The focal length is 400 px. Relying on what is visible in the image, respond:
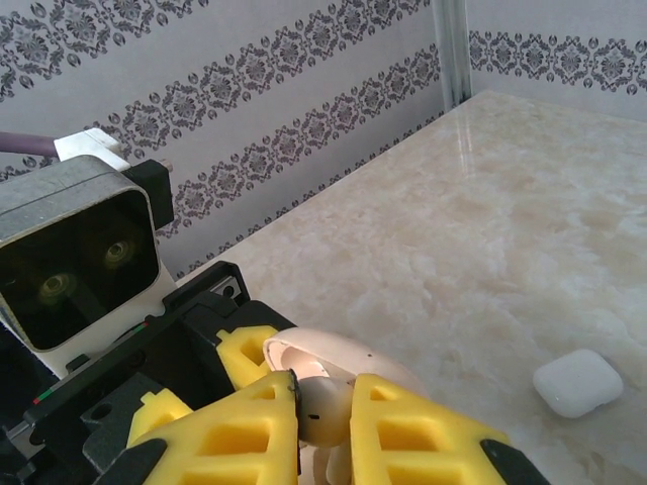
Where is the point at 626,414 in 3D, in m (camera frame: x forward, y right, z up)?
(0.304, 0.234, -0.130)

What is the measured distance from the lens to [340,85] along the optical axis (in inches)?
26.62

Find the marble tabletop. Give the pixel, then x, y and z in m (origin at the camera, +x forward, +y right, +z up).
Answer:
[485, 253], at (0.464, 0.189, -0.007)

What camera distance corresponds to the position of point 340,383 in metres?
0.091

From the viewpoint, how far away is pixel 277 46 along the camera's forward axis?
23.46 inches

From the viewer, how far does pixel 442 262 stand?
0.475 metres

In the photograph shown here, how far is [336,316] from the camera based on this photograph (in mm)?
466

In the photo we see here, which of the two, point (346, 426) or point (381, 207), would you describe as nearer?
point (346, 426)

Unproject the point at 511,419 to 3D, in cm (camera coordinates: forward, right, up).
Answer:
(32.8, 15.6, -14.4)

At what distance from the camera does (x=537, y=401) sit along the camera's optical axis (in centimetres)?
33.1

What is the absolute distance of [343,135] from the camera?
2.374 feet

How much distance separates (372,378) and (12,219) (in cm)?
9.6

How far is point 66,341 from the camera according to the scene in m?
0.121

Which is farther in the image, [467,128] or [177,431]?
[467,128]

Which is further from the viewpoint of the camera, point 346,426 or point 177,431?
point 346,426

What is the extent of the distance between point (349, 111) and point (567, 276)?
45.4 cm

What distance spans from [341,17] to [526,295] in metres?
0.500

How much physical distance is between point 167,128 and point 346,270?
0.330 meters
